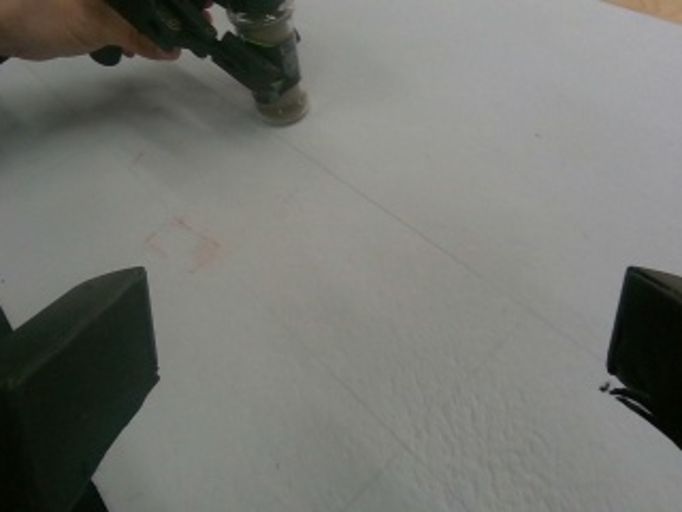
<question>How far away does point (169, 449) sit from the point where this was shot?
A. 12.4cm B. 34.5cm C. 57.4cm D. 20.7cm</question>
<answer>D</answer>
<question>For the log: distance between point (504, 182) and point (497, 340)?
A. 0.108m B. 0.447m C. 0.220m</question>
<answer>A</answer>
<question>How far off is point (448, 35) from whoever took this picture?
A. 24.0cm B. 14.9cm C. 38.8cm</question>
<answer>C</answer>
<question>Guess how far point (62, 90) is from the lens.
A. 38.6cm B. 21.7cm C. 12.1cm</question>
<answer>A</answer>
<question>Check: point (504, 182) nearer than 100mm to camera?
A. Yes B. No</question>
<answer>B</answer>
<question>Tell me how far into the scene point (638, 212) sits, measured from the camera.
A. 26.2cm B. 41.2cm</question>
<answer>A</answer>
